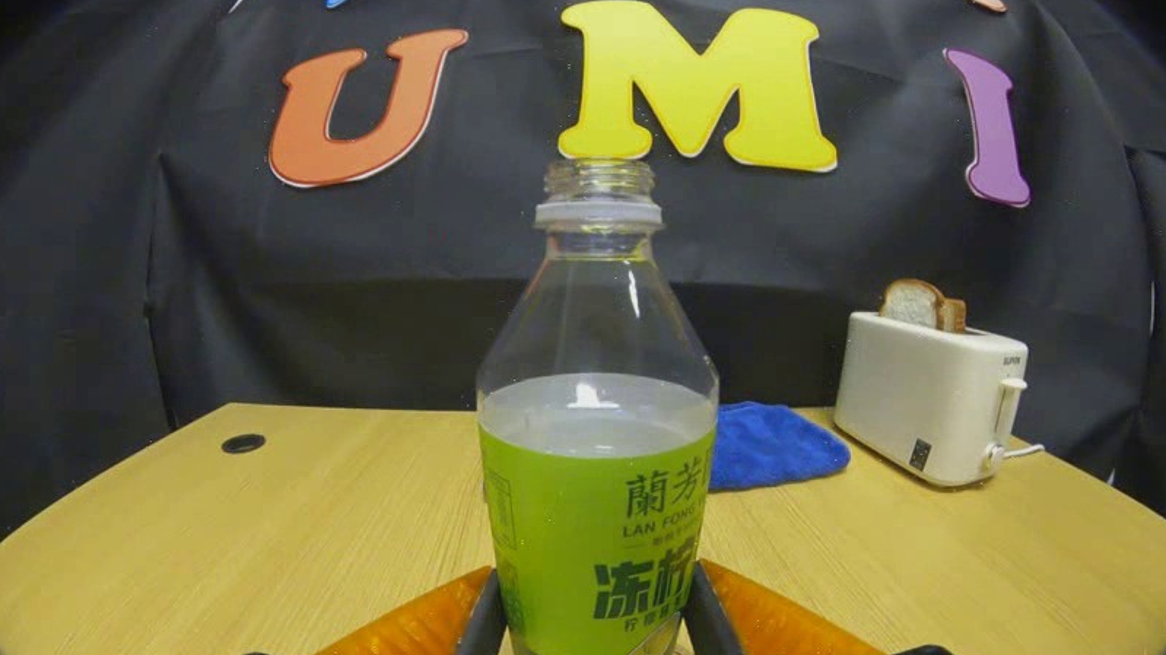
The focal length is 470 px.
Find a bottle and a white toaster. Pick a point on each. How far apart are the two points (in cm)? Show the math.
Bottle: pixel (599, 380), depth: about 9.6 cm
White toaster: pixel (930, 391), depth: about 33.5 cm
Offset in the image plane: about 30.1 cm
Depth offset = 33.5 - 9.6 = 23.9 cm
Distance = sqrt(offset in the image plane^2 + depth offset^2) = sqrt(30.1^2 + 23.9^2) = 38.4 cm
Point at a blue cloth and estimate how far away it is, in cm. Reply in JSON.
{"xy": [774, 450], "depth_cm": 39.2}
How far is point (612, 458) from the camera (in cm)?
9.2
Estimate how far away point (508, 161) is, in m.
0.467
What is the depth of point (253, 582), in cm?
22.0
